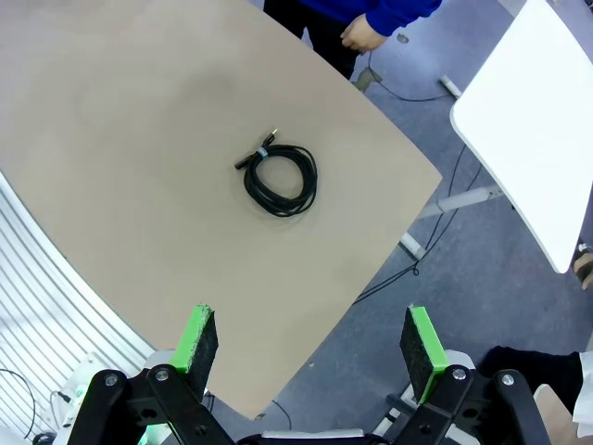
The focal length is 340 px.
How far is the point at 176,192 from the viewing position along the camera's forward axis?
20.74 inches

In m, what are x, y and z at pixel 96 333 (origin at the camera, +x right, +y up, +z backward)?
(-0.419, -0.215, -0.591)

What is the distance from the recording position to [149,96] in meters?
0.531

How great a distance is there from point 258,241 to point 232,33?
416 mm

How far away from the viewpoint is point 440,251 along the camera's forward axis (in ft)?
5.411

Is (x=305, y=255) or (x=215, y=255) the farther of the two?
(x=305, y=255)

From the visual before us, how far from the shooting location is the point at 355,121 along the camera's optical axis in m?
0.620

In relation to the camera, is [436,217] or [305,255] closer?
[305,255]

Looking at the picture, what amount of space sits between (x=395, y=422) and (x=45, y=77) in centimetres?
193.8

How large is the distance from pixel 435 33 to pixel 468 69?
1.094 ft

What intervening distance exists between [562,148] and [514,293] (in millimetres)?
1273

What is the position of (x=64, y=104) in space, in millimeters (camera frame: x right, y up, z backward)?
(-436, 236, -489)

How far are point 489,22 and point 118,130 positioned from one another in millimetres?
2909

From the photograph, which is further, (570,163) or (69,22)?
(570,163)

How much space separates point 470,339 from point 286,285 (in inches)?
61.67

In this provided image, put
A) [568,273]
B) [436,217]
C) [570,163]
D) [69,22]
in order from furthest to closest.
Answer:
[568,273] > [436,217] > [570,163] > [69,22]

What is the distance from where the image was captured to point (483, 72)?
2.432 feet

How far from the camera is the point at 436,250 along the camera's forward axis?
164.5 cm

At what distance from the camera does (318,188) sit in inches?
23.05

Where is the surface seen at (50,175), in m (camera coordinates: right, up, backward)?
(-0.435, 0.096, -0.473)

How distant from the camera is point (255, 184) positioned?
0.536 meters

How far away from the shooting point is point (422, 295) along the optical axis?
1.599 metres

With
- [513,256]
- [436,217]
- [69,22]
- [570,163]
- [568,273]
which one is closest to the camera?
[69,22]
